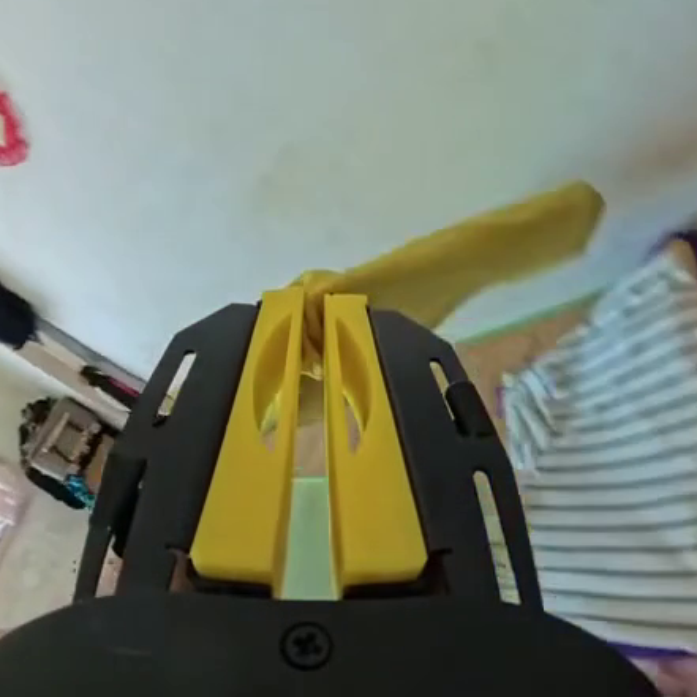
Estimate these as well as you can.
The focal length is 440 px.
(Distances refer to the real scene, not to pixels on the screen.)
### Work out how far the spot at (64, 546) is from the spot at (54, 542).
0.09 metres

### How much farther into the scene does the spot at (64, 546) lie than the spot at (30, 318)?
1.59 metres

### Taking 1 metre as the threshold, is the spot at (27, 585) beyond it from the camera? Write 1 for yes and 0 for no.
1

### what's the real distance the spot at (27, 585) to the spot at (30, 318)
2.89 metres

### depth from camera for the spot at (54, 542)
3.07 metres

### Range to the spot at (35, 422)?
2.75 metres

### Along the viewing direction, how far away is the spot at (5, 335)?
1.48 metres

